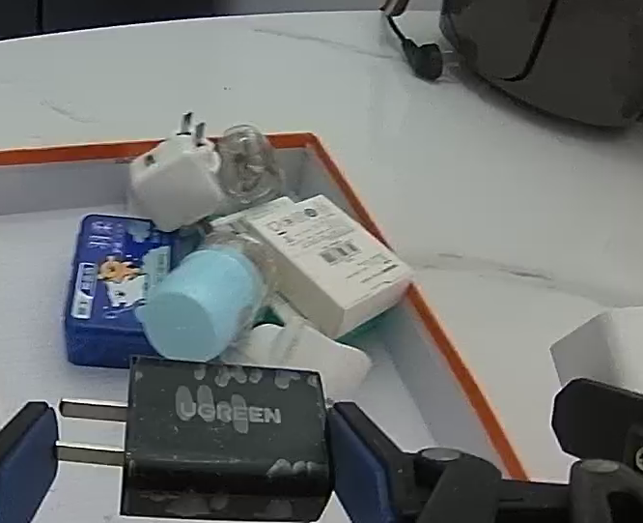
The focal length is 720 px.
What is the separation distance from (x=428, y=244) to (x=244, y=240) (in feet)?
0.588

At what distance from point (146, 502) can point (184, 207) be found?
0.270 m

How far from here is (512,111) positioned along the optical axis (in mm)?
701

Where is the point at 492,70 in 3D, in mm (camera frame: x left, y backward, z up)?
(-175, -691, 187)

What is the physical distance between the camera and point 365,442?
0.129m

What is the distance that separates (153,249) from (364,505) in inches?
11.55

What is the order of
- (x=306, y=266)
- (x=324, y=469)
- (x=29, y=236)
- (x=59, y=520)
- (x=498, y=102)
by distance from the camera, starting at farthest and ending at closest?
(x=498, y=102), (x=29, y=236), (x=306, y=266), (x=59, y=520), (x=324, y=469)

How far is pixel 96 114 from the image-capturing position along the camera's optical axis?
54.1 cm

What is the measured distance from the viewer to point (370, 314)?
1.260ft

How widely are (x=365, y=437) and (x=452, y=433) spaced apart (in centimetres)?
25.2

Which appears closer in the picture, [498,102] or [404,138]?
[404,138]

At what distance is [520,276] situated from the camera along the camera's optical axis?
508 millimetres

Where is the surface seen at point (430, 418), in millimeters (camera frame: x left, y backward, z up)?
(-60, -385, -84)

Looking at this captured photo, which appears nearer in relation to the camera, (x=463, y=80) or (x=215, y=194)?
(x=215, y=194)

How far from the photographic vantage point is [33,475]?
0.375 ft

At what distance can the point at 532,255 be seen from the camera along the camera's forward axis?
0.530 m

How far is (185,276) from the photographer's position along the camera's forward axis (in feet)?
1.077

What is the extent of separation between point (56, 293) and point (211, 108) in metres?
0.242

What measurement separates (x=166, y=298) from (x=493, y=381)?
0.212m

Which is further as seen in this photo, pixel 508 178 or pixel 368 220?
pixel 508 178

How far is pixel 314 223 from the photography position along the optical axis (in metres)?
0.400

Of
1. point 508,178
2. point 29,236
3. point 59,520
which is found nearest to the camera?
point 59,520

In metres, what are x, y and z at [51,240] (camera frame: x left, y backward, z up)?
(0.165, -0.423, 0.013)
